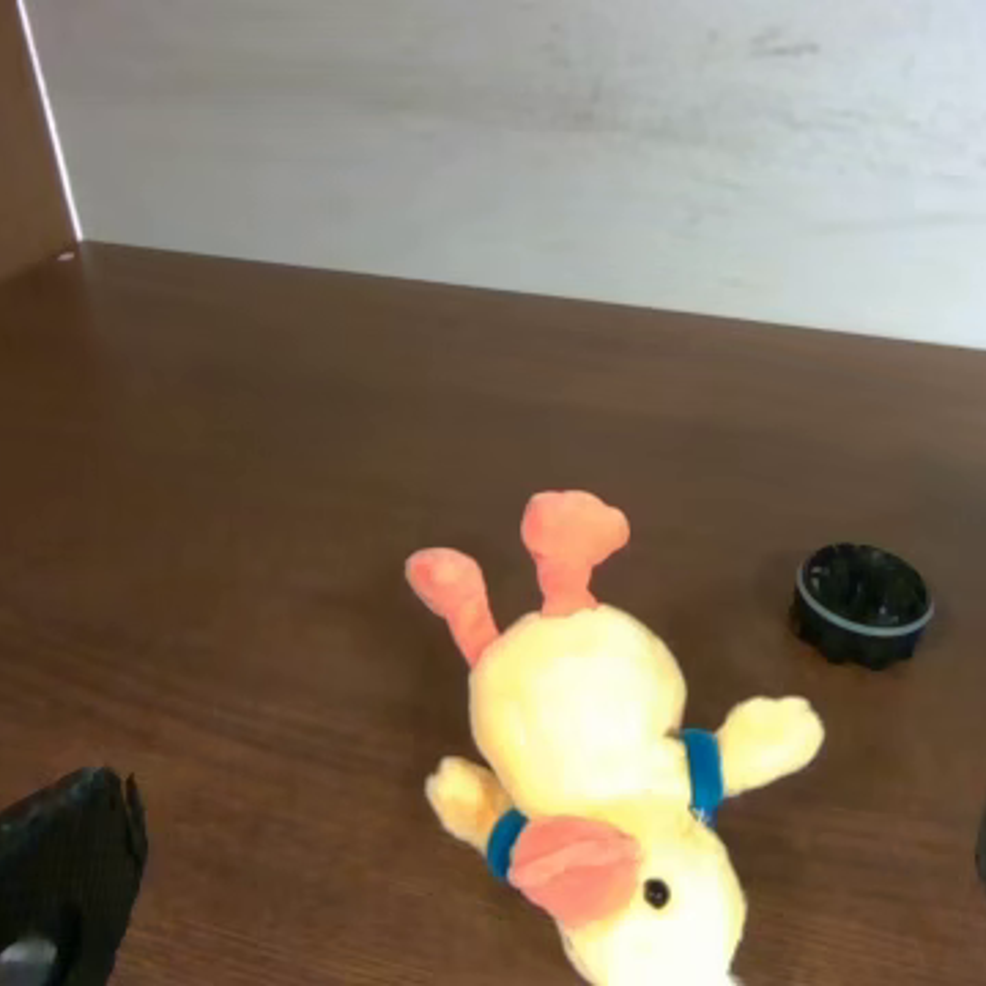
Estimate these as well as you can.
- the yellow plush duck seen at <584, 817> alignment move from the tool axis: Right 0.005 metres, then down 0.109 metres
- sideways offset of the small round black cap seen at <858, 614> from fingertips: Right 0.115 metres
- the yellow plush duck seen at <584, 817> distance along gripper axis: 0.104 metres
- the small round black cap seen at <858, 614> offset from fingertips along pointing direction: 0.225 metres
